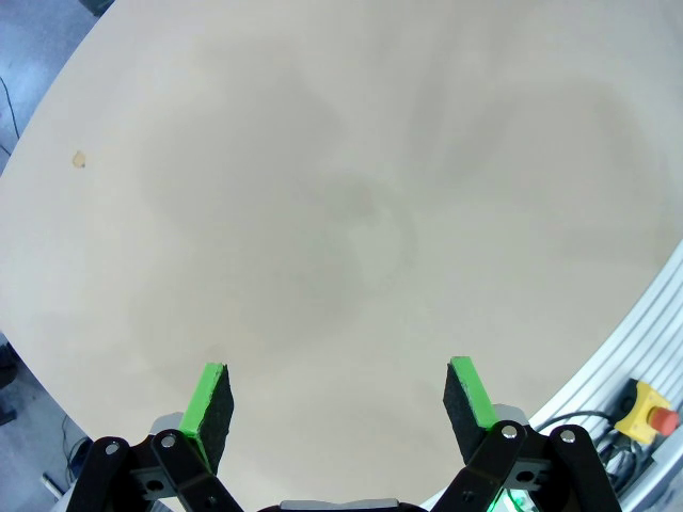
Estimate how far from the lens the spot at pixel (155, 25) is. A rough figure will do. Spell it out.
Twenty-nine centimetres.
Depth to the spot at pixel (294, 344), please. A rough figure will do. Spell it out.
Thirty-three centimetres.
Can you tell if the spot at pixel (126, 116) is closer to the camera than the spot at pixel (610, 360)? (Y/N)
Y.
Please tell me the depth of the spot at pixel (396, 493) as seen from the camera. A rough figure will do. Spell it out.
Thirty-five centimetres.
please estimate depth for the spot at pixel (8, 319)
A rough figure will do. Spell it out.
Thirty-four centimetres.
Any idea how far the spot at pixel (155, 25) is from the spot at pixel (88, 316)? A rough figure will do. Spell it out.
Twenty-nine centimetres.
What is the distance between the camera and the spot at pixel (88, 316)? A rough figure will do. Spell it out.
Thirty-three centimetres.
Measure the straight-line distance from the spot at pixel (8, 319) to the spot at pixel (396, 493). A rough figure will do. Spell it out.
Forty-nine centimetres.
